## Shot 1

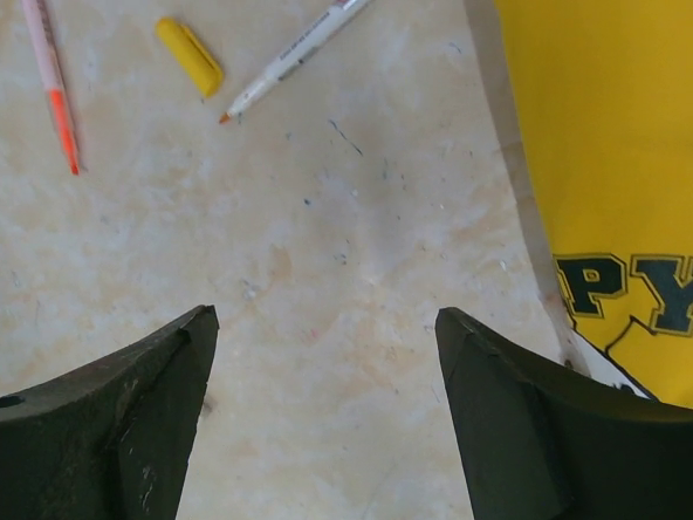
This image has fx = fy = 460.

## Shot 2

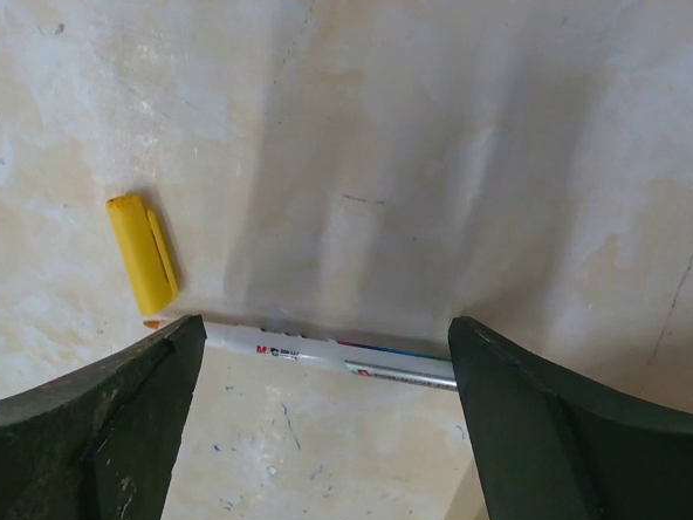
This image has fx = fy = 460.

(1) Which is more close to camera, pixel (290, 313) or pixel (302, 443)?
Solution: pixel (290, 313)
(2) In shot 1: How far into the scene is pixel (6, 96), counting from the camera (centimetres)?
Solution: 25.4 cm
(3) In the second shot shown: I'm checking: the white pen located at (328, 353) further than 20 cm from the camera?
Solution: no
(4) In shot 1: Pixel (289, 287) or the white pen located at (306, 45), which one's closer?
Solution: the white pen located at (306, 45)
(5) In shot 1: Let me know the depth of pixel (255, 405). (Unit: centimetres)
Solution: 27.9 cm
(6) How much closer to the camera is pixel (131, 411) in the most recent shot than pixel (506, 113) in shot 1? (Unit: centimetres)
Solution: 12.5 cm
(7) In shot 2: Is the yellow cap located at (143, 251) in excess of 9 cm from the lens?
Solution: yes
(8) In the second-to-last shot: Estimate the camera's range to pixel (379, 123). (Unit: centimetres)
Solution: 22.8 cm
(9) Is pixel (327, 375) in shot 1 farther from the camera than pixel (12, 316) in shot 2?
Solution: yes
